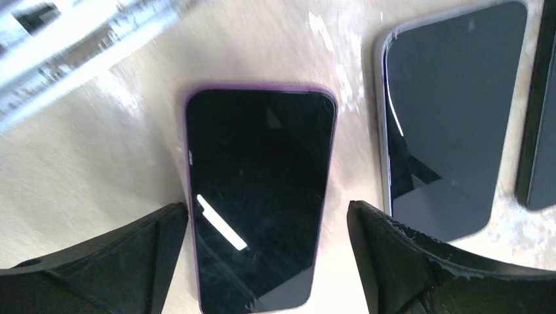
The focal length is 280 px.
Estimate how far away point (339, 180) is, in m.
0.16
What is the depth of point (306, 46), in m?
0.13
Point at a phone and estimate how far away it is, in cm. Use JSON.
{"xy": [259, 127], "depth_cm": 13.5}
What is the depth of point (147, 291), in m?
0.10
